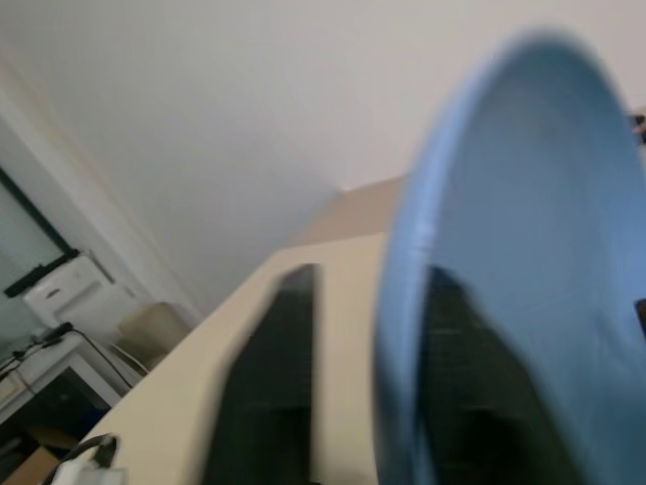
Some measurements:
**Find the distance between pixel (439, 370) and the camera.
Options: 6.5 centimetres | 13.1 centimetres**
6.5 centimetres

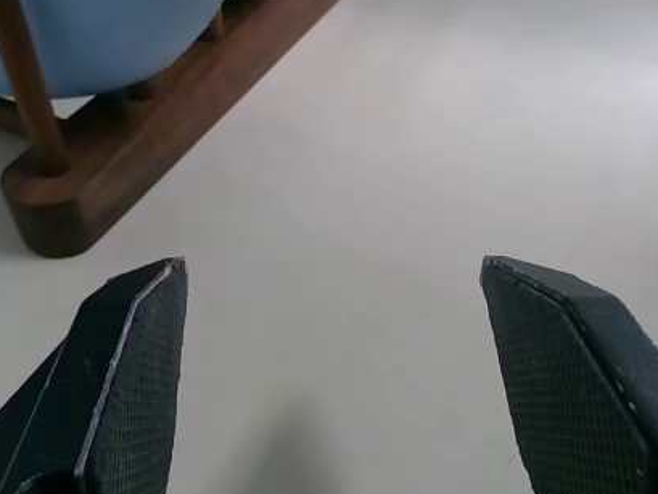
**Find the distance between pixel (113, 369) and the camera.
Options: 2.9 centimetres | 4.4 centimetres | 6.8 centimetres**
6.8 centimetres

